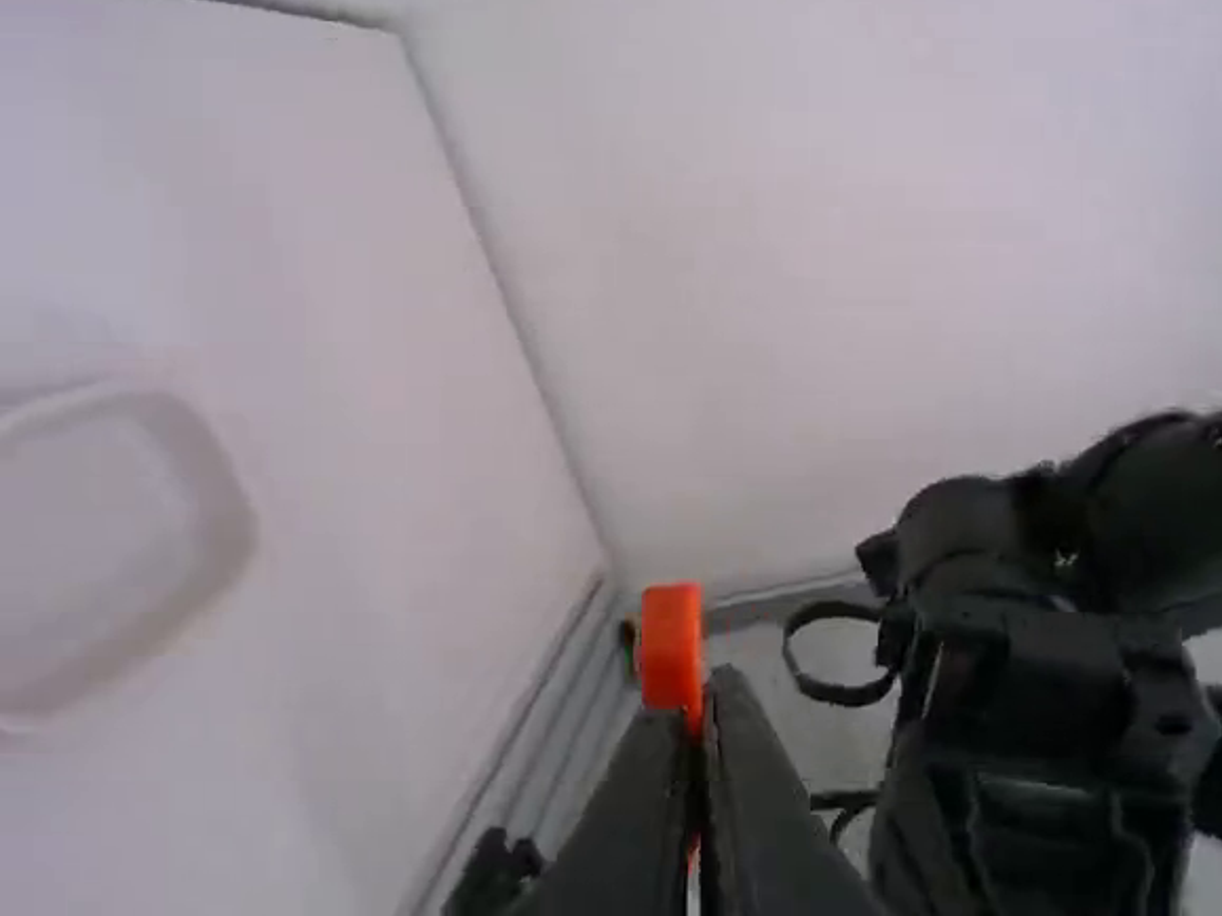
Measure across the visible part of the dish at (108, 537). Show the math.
Physical size ~ 16.1 cm
Opposite edges: (127, 380), (127, 672)
Size in the image = 672 - 380 = 292 px
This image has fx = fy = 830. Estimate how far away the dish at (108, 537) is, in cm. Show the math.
Depth = focal length * physical size / size in the image = 830 * 16.1 / 292 = 45.8 cm
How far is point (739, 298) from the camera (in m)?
0.94
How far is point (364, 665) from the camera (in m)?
0.62
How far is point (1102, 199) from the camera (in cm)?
83.1
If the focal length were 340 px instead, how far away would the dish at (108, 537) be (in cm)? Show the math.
Depth = focal length * physical size / size in the image = 340 * 16.1 / 292 = 18.7 cm
